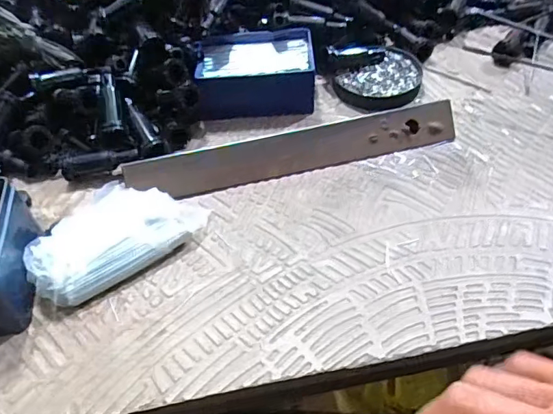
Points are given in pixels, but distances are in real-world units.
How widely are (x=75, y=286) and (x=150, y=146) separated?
0.145 meters

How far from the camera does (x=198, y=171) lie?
16.51 inches

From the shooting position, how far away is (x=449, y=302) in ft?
1.113

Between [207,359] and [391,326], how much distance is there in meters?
0.121

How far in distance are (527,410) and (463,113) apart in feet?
1.076

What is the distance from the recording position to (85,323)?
0.342m

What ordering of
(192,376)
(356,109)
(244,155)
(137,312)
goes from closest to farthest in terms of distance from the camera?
1. (192,376)
2. (137,312)
3. (244,155)
4. (356,109)

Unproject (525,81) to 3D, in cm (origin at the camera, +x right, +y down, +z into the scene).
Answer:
(24.1, -12.2, 49.4)

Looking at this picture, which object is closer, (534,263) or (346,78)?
(534,263)

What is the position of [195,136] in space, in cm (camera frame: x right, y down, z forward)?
(-7.6, -6.6, 46.5)

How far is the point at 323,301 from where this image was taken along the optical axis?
1.129ft

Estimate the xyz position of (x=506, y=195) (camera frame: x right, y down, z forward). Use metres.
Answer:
(0.180, -0.009, 0.400)

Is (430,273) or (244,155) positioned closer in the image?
(430,273)

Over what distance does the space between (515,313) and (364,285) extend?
9.8cm

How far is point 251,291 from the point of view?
35.1 centimetres

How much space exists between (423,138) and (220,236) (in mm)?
197

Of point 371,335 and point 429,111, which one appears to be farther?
point 429,111

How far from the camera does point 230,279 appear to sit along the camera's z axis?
359mm

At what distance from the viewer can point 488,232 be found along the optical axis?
377 mm

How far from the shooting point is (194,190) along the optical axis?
41.3 cm

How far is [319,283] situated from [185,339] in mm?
100

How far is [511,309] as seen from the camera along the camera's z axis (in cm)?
33.4

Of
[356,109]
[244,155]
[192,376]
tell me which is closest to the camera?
[192,376]
